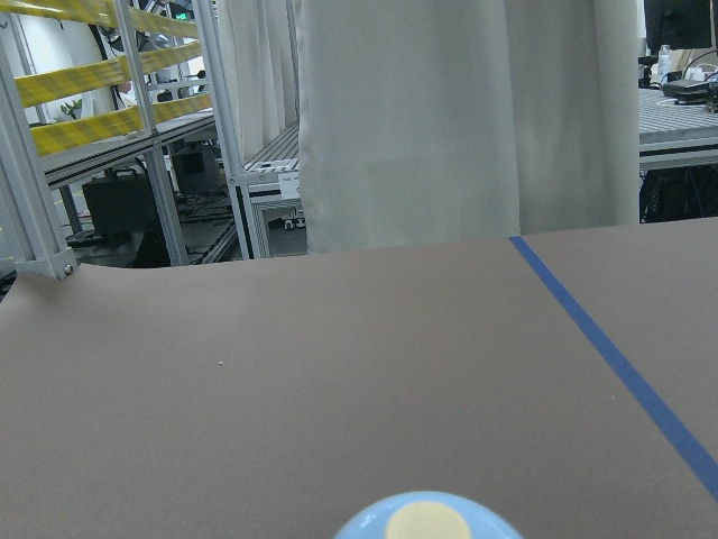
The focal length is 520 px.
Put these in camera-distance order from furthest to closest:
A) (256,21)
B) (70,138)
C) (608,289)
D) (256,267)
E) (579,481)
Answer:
(70,138) > (256,21) > (256,267) > (608,289) > (579,481)

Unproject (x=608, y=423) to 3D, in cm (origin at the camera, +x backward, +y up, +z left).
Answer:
(-21.8, -6.4, -10.5)

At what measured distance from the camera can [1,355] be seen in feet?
1.105

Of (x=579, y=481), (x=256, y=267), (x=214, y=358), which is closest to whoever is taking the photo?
(x=579, y=481)

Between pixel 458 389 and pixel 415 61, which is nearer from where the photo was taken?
pixel 458 389

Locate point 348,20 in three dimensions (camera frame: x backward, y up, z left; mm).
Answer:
(-906, 437, 19)

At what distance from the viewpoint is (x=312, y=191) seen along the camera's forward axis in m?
1.000

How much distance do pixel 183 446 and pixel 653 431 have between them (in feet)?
0.662

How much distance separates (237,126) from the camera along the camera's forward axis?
1.126 metres

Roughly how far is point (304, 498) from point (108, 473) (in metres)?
0.091

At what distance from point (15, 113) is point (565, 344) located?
0.427m

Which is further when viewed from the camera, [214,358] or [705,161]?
[705,161]

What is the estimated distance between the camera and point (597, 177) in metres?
0.953

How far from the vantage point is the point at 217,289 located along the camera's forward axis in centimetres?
40.4

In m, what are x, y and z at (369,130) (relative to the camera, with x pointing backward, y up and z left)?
(-0.975, 0.263, -0.020)

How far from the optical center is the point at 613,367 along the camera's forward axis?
0.834 ft

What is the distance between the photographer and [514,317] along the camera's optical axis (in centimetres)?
31.3

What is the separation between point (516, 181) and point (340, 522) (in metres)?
0.840

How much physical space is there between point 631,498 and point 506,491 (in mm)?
42

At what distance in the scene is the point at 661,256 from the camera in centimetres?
36.9

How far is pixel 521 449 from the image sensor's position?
0.691ft

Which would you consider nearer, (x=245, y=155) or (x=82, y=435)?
(x=82, y=435)

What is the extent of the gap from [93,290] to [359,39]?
0.688 meters
